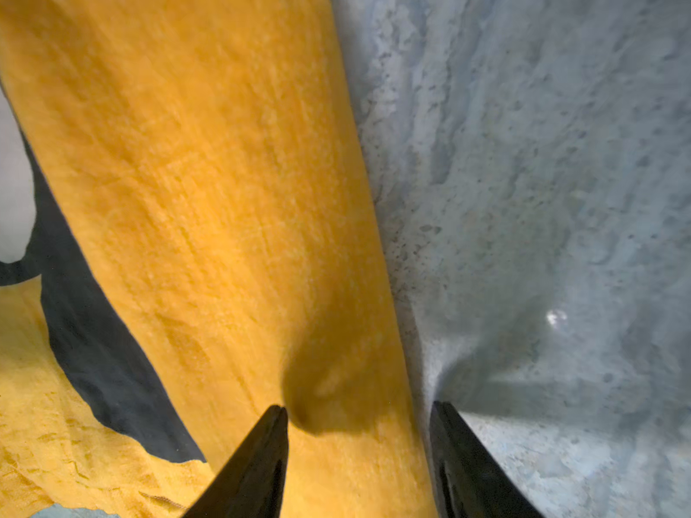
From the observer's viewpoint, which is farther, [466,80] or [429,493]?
[429,493]

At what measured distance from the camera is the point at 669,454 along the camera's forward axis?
0.268 ft

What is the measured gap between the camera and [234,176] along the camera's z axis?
0.267 ft

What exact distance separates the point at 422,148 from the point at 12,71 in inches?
4.51

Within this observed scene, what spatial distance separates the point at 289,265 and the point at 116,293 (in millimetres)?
71

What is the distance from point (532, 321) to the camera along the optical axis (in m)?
0.080

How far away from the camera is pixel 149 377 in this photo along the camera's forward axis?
141mm

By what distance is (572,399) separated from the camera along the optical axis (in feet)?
0.278

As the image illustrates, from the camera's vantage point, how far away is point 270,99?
0.239ft

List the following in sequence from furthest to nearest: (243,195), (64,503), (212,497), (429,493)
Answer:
(64,503) → (429,493) → (243,195) → (212,497)

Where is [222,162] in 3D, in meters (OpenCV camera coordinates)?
(-0.034, -0.025, 0.081)

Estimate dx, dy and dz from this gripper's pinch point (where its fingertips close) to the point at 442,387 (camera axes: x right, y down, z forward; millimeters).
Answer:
(30, -10, 1)

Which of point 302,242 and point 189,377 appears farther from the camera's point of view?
point 189,377

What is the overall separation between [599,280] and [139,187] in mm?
130

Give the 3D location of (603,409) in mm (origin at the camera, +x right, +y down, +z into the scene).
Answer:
(75, 40, 83)

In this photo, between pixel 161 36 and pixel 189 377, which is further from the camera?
pixel 189 377

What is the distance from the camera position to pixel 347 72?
0.238 feet

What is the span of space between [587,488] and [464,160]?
107 millimetres

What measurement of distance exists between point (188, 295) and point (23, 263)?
0.344 ft

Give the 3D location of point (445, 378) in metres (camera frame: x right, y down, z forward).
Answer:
(0.033, 0.036, 0.095)

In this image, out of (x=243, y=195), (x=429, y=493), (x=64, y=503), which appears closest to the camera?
(x=243, y=195)

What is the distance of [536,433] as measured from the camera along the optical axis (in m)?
0.092

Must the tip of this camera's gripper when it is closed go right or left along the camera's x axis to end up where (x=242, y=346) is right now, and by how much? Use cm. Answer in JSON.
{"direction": "left", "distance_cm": 4.0}

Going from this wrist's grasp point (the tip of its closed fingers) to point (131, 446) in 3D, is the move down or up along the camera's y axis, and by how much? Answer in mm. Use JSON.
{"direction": "down", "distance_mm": 55}

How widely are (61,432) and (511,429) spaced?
10.20 inches

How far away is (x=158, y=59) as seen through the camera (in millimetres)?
74

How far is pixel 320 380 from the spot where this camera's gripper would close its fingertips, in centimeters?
1.6
